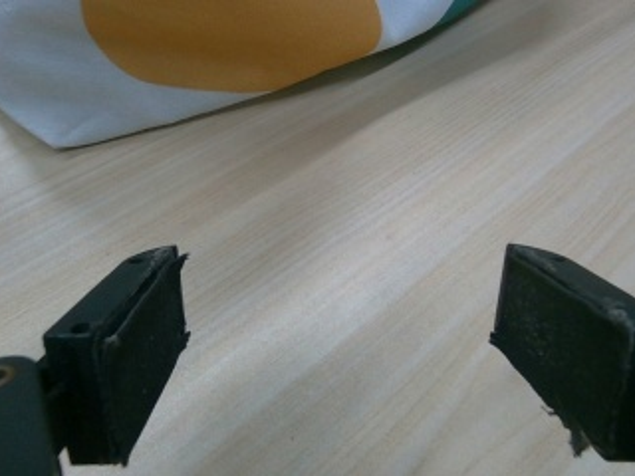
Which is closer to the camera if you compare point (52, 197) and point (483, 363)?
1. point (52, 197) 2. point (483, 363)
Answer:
2.
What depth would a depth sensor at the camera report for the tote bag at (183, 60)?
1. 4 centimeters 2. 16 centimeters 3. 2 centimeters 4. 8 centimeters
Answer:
2.
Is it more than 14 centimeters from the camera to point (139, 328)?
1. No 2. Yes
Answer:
1.
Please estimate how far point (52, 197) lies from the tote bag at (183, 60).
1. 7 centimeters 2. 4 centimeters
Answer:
1.
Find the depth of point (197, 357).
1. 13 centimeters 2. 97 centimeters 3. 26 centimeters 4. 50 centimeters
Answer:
1.
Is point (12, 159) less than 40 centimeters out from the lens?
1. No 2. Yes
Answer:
2.
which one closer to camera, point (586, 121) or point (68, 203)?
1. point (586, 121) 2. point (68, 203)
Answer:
2.
